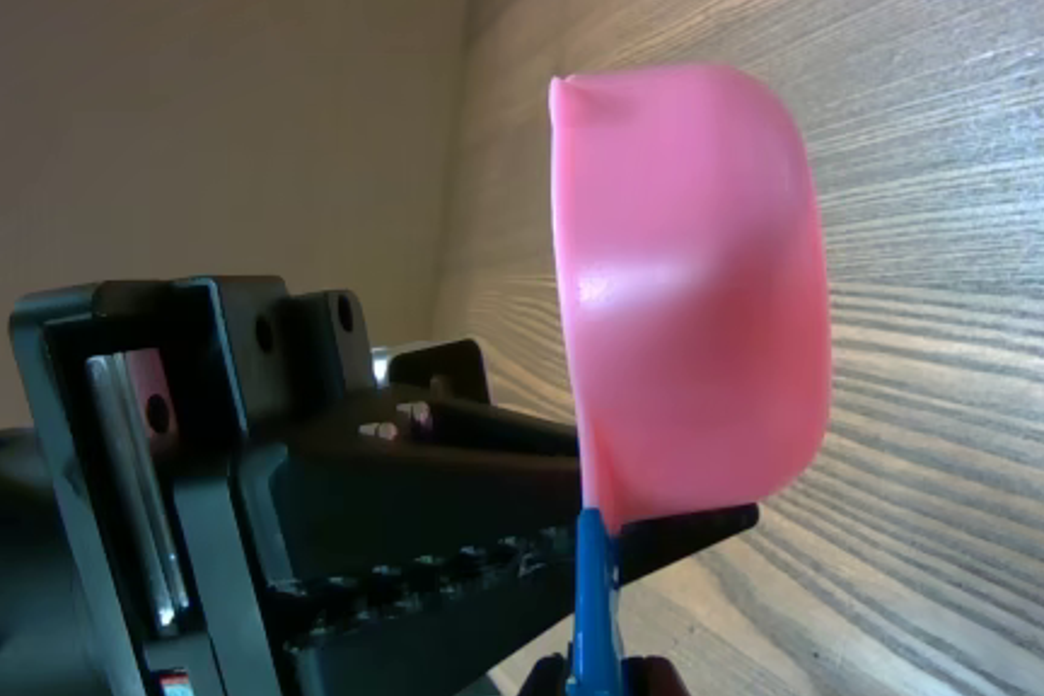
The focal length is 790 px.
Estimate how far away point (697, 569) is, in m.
0.35
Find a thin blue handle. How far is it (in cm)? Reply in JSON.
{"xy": [595, 689], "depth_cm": 7.8}
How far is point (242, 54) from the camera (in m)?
0.68
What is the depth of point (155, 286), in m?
0.12
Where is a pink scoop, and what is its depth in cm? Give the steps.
Location: (680, 180)
Edge pixels: (668, 68), (717, 505)
Span in pixels = sqrt((717 - 668)**2 + (505 - 68)**2) = 440 px
Real span ~ 5.9 cm
Distance = focal length * real span / span in pixels = 790 * 5.9 / 440 = 10.6 cm
